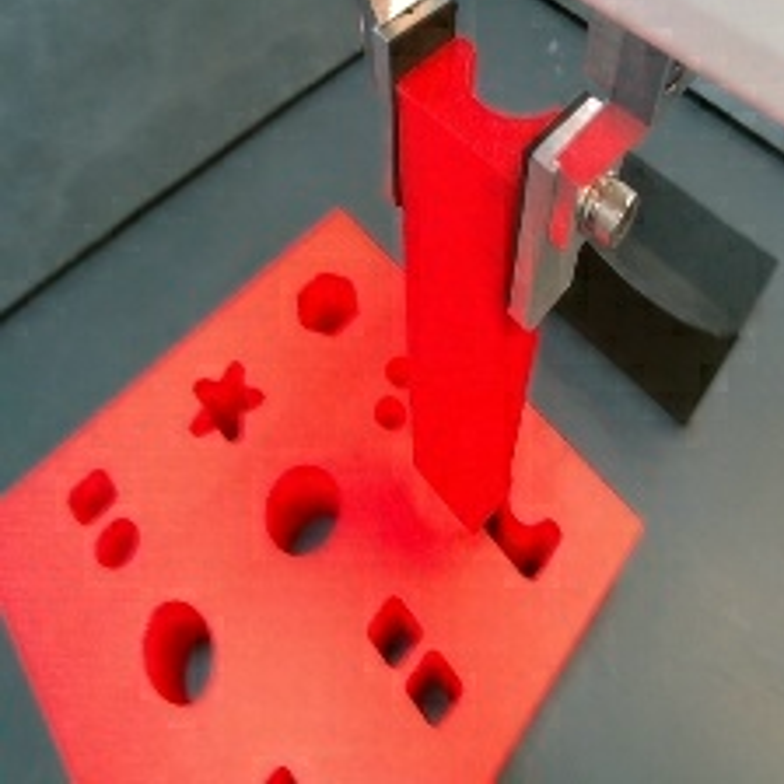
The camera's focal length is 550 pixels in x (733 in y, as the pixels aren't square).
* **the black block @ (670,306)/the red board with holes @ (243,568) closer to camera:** red board with holes
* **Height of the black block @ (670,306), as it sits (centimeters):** 6.4
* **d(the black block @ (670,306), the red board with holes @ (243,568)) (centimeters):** 30.1
